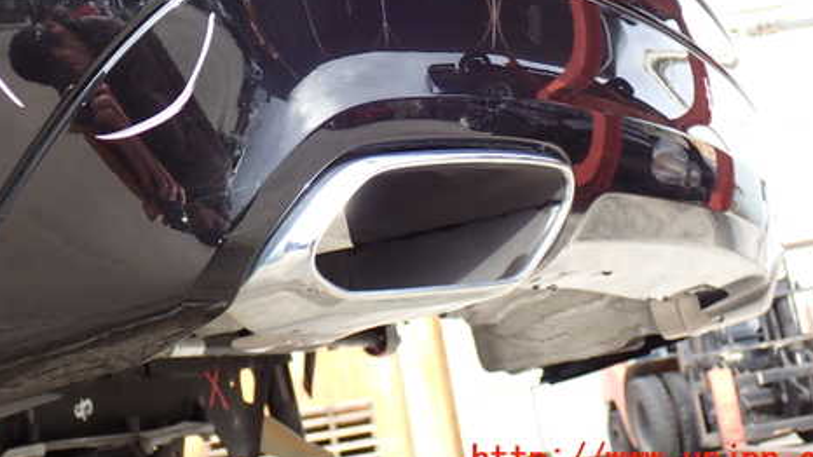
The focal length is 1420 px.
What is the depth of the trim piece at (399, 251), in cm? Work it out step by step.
Endpoints: (231, 302), (571, 210)
Physical size ≈ 23.6 cm
Size in the image = √((571 − 231)² + (302 − 210)²) = 352 px
Depth = focal length × physical size ÷ size in the image = 1420 × 23.6 ÷ 352 = 95.2 cm
